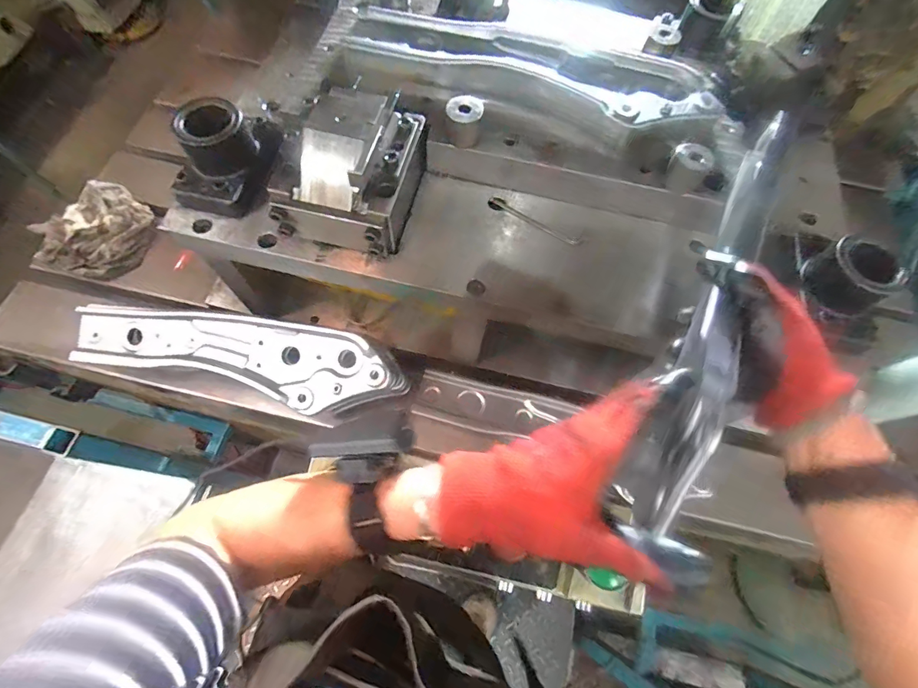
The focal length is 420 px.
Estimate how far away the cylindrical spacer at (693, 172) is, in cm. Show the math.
Edges: (686, 142), (686, 194)
Real size ≈ 5.6 cm
Apparent size = 194 − 142 = 52 px
Distance = focal length × real size ÷ apparent size = 420 × 5.6 ÷ 52 = 45.2 cm
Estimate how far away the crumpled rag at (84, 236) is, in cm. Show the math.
Edges: (27, 228), (156, 228)
Real size ≈ 21.4 cm
Apparent size = 156 − 27 = 129 px
Distance = focal length × real size ÷ apparent size = 420 × 21.4 ÷ 129 = 69.7 cm
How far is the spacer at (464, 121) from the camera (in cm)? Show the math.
Edges: (464, 95), (464, 148)
Real size ≈ 6.0 cm
Apparent size = 148 − 95 = 53 px
Distance = focal length × real size ÷ apparent size = 420 × 6.0 ÷ 53 = 47.5 cm
